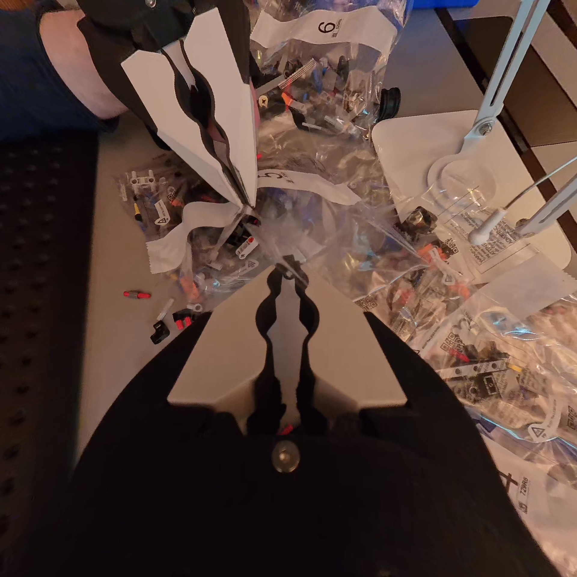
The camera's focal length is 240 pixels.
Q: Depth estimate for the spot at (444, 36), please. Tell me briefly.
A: Looks like 36.3 cm.
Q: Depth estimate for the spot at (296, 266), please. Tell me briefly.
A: Looks like 12.9 cm.
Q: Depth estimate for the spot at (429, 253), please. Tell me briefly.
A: Looks like 23.0 cm.
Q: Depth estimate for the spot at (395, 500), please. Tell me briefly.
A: Looks like 4.4 cm.
